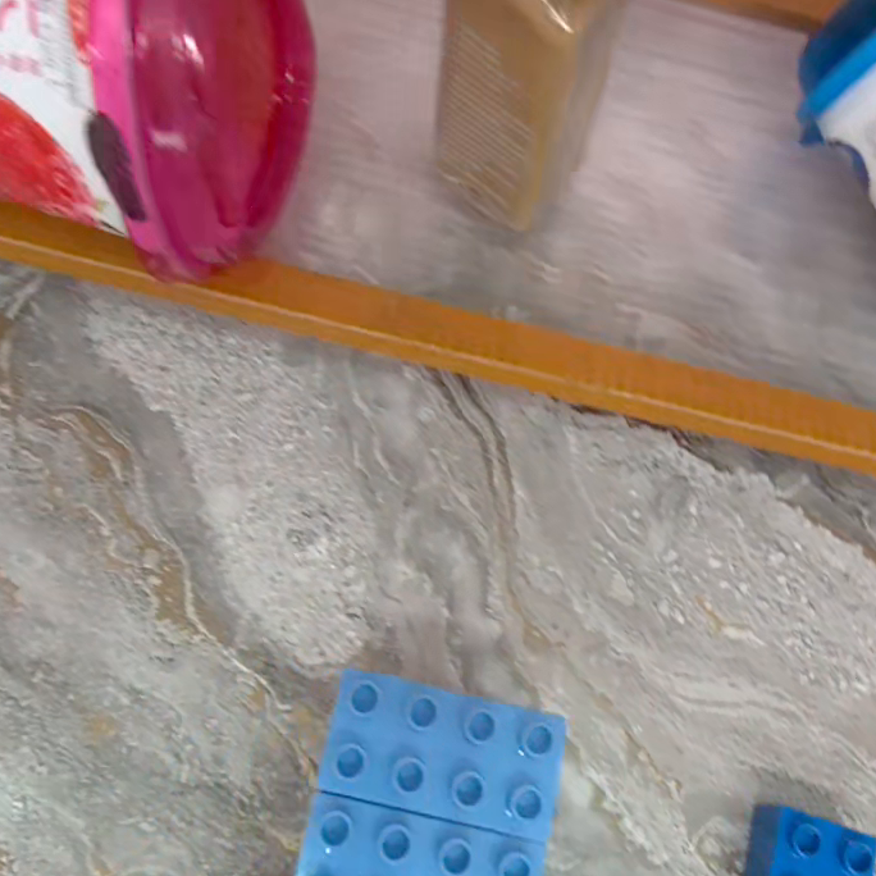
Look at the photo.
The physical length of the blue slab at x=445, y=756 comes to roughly 6.3 cm.
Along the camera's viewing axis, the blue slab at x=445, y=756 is 23.1 cm out.
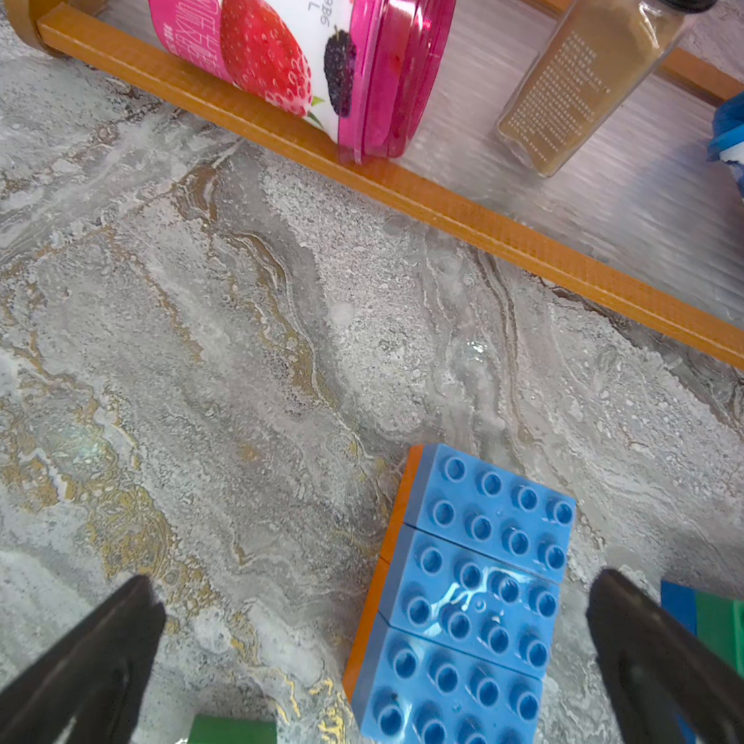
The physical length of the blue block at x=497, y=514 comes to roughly 6.6 cm.
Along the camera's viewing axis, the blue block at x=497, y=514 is 17.5 cm out.
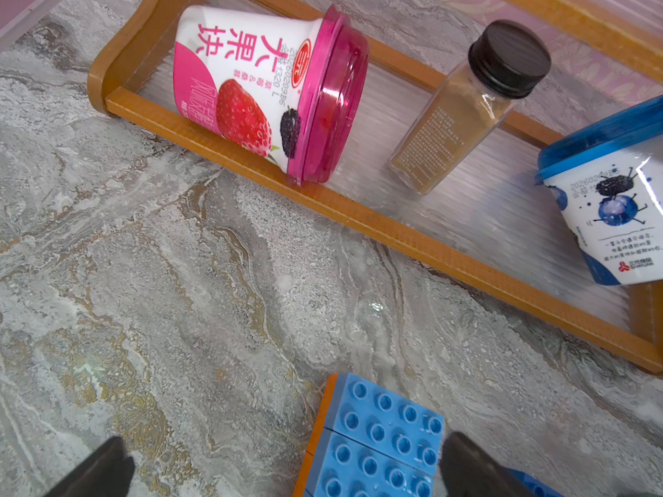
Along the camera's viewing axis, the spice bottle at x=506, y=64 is 17.4 cm out.
